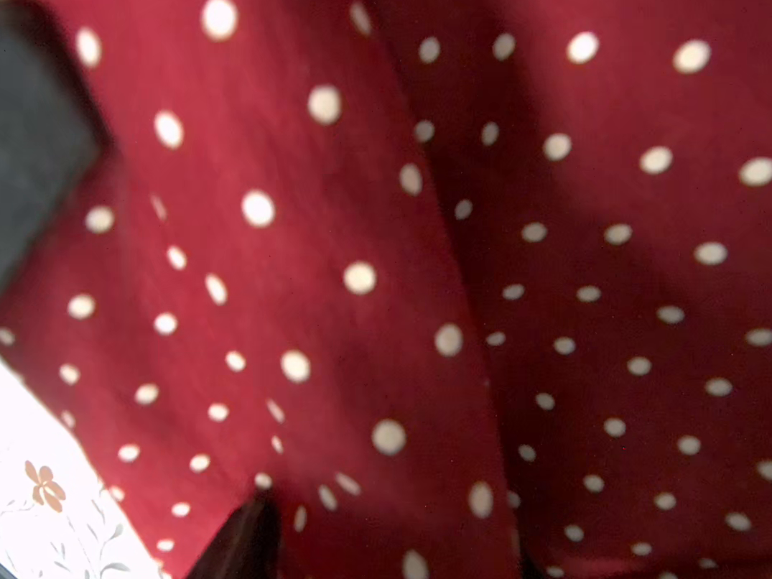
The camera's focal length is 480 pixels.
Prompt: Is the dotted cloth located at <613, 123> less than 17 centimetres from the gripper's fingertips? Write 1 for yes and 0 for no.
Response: 1

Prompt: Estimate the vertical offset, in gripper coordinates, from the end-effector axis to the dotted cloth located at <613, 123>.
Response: 7.2 centimetres up

